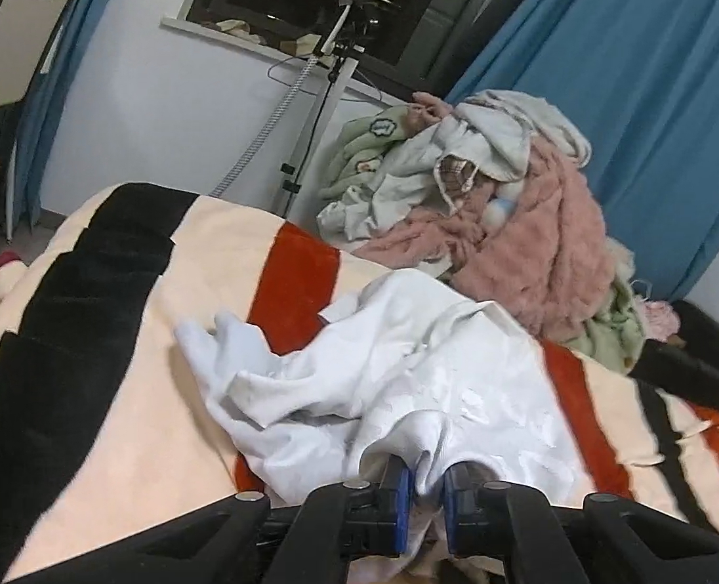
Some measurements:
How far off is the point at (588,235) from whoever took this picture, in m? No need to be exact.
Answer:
About 1.23 m.
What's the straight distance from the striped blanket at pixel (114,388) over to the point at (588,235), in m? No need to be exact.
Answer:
About 1.24 m.
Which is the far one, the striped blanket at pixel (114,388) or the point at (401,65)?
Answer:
The point at (401,65).
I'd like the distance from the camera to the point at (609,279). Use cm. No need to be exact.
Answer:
About 130 cm.
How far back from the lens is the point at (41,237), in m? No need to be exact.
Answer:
About 1.52 m.
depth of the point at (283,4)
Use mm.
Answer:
About 1522 mm.
